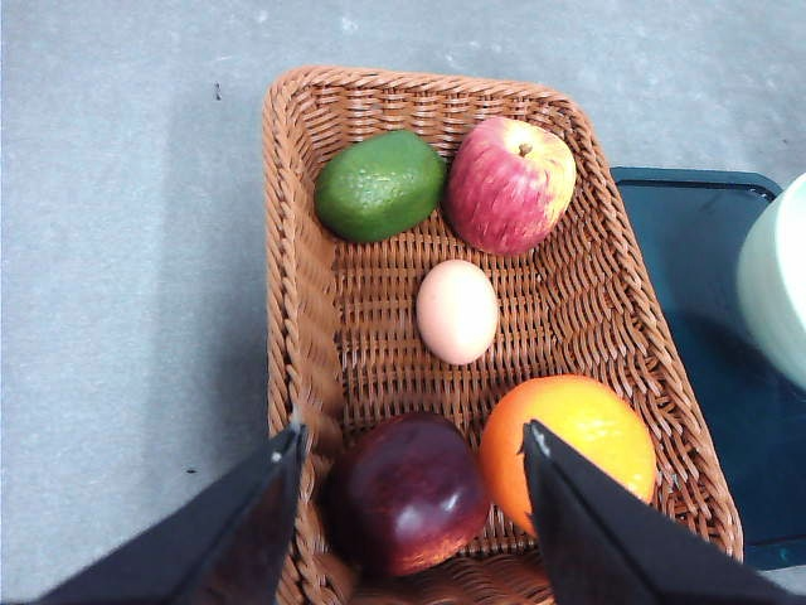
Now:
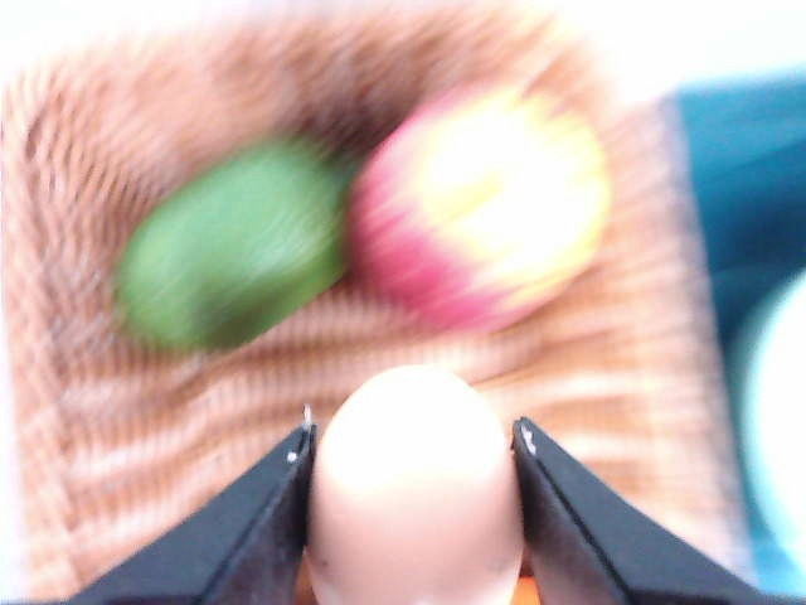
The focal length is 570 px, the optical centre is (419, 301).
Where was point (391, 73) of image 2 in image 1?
[468, 111]
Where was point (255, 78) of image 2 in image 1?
[398, 101]
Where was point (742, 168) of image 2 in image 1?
[657, 212]
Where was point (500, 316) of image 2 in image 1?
[531, 222]
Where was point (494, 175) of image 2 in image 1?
[532, 141]
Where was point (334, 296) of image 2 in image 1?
[417, 237]
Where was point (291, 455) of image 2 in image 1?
on the gripper
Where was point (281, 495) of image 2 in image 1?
on the gripper
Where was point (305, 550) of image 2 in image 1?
on the gripper
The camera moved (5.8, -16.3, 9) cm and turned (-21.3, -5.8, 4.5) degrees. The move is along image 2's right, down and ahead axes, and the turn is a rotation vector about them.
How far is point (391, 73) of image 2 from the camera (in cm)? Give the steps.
Match in image 1: (468, 111)
Lens distortion: small
With the camera's turn undone = (468, 111) rotated by (21.3, 5.8, -4.5) degrees = (517, -186)
Shift in y = -186 - 73 = -259 px
Pixels from centre = -186 - 301 = -487 px
Depth = (focal length × move down - pixels from centre × move ahead) / shift = (570 × (-16.3) - (-487) × 9) / (-259) = (-9291 - (-4383)) / (-259) = -4908 / (-259) = 18.9 cm
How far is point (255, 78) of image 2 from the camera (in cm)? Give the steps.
Match in image 1: (398, 101)
Lens distortion: small
With the camera's turn undone = (398, 101) rotated by (21.3, 5.8, -4.5) degrees = (429, -187)
Shift in y = -187 - 78 = -265 px
Pixels from centre = -187 - 301 = -488 px
Depth = (focal length × move down - pixels from centre × move ahead) / shift = (570 × (-16.3) - (-488) × 9) / (-265) = (-9291 - (-4392)) / (-265) = -4899 / (-265) = 18.5 cm
